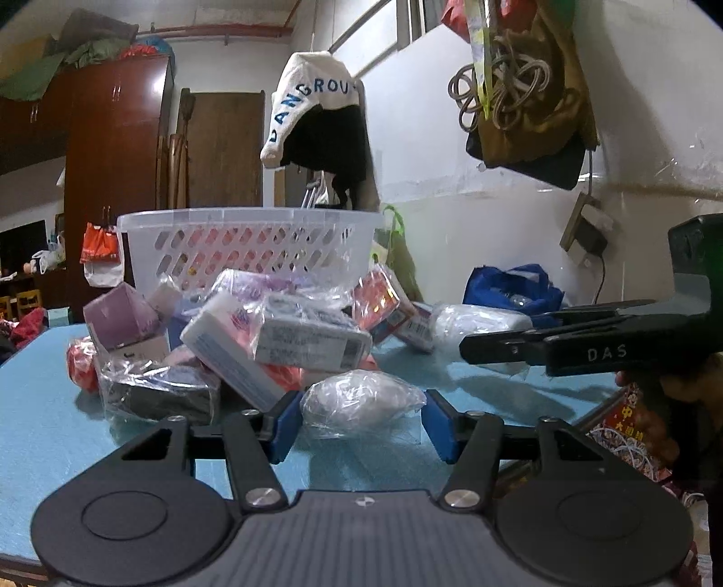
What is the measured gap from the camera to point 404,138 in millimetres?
1152

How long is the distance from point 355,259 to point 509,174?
654 millimetres

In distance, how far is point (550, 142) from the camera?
0.449 m

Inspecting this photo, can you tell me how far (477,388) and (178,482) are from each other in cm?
22.3

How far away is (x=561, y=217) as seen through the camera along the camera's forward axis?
64.6cm

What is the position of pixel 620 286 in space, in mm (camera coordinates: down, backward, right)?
(-70, -538, 525)

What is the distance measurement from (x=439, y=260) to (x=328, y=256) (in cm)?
81.8

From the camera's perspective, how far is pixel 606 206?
53.4 centimetres

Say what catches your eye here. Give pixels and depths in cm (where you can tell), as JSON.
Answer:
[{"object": "white slotted basket", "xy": [249, 244], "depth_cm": 29.5}, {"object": "blue tabletop", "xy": [50, 406]}]

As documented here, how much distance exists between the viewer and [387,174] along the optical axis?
129.2 cm

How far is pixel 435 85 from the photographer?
0.938m

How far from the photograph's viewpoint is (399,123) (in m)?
1.166

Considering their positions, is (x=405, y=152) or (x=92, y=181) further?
(x=92, y=181)

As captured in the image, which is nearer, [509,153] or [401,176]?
[509,153]

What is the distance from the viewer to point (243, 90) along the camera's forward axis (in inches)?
95.18

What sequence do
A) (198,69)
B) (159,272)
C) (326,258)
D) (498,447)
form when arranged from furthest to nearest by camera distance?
(198,69)
(326,258)
(159,272)
(498,447)

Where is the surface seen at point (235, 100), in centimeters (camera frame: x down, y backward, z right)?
(-199.1, -241.1, -114.2)

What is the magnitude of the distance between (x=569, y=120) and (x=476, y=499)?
581mm
